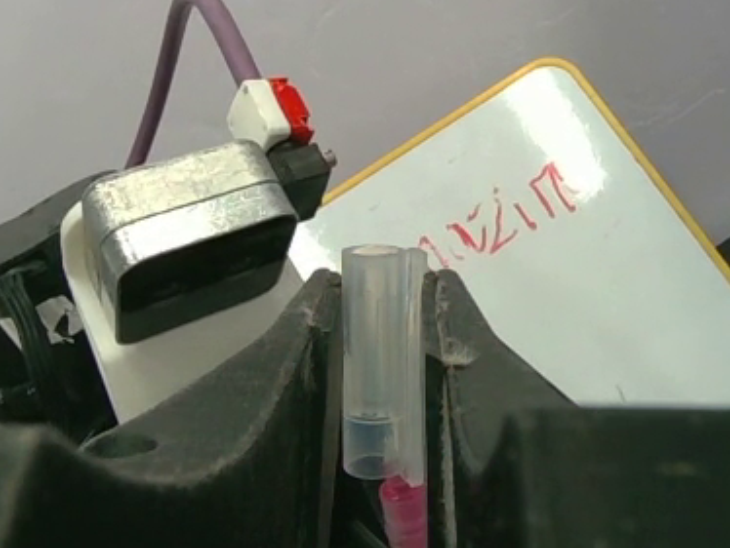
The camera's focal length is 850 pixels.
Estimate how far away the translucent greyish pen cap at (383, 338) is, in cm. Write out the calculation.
Physical size ≈ 3.8 cm
Opposite edges: (383, 246), (383, 478)
Apparent size = 478 - 246 = 232 px
Depth = focal length · physical size / apparent size = 850 · 3.8 / 232 = 13.9 cm
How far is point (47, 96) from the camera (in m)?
0.597
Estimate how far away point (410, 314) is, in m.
0.142
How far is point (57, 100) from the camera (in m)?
0.599
